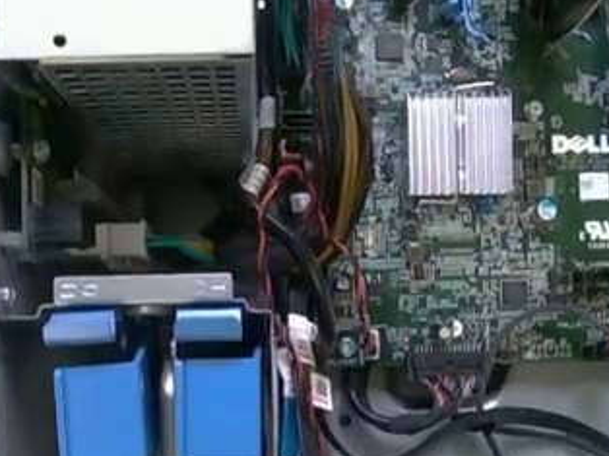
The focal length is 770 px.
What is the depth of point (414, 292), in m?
0.327
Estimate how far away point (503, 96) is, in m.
0.321
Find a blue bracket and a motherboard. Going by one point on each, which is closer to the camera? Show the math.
Blue bracket: pixel (220, 402), depth ≈ 19.1 cm
Motherboard: pixel (594, 146), depth ≈ 32.7 cm
Comparison: 19.1 < 32.7
Closer to the camera: blue bracket
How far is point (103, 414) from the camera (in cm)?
19.0
